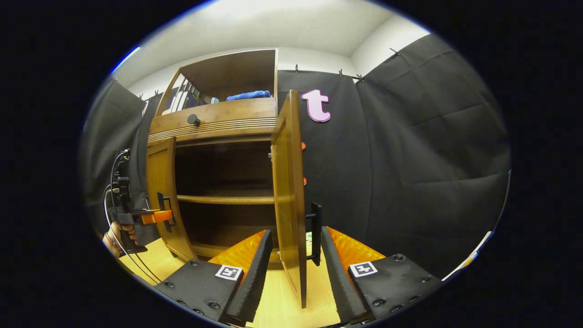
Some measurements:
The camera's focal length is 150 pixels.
Would you say the round knob located at (193, 120) sits under 63 cm away from the camera?
[A] Yes [B] No
A
How far away does the blue cloth located at (248, 95) sit from the point where this was shot?
[A] 50.2 cm [B] 85.9 cm
A
Depth-wise, how much farther is point (333, 123) than point (386, 258)?
[A] 23.5 cm [B] 11.8 cm [C] 46.8 cm [D] 93.5 cm
D
Could you estimate how far the shoe cabinet located at (214, 121) is from the camera?
[A] 88.2 cm [B] 44.3 cm [C] 124.4 cm [D] 62.5 cm
B
What is the depth separation between point (189, 125) and point (330, 178), the farther of the two?
[A] 7.7 cm [B] 28.6 cm [C] 14.8 cm [D] 55.1 cm
D
Measure how far the round knob located at (193, 120) and the shoe cabinet located at (214, 121) are from each other.
[A] 8.0 cm [B] 16.2 cm [C] 32.7 cm [D] 66.1 cm
A
